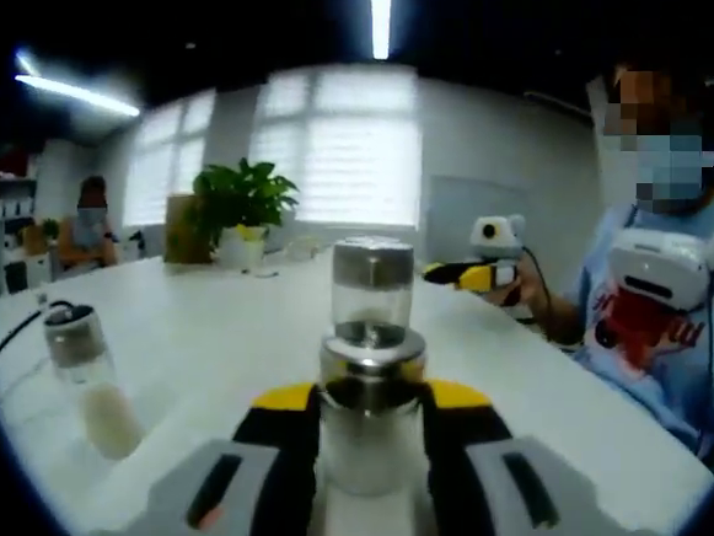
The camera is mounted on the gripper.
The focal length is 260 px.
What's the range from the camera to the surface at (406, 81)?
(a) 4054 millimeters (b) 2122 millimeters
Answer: b
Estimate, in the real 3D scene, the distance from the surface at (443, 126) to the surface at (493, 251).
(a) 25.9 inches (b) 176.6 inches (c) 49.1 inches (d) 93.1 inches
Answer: d
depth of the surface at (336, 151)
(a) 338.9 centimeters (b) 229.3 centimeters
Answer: b
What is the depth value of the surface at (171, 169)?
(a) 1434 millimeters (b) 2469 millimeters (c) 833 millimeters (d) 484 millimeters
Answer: b
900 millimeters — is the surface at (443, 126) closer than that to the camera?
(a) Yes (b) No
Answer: b
